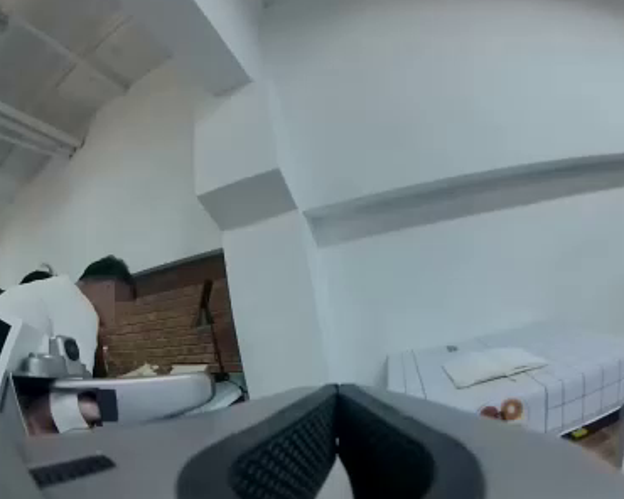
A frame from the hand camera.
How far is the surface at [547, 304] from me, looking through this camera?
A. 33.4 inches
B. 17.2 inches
A
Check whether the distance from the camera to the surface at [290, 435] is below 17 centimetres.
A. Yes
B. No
A
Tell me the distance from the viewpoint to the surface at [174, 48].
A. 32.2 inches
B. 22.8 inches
A
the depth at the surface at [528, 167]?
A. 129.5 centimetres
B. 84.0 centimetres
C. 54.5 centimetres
B
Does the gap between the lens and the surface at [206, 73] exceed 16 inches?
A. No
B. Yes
B
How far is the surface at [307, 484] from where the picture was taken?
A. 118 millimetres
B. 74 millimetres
B
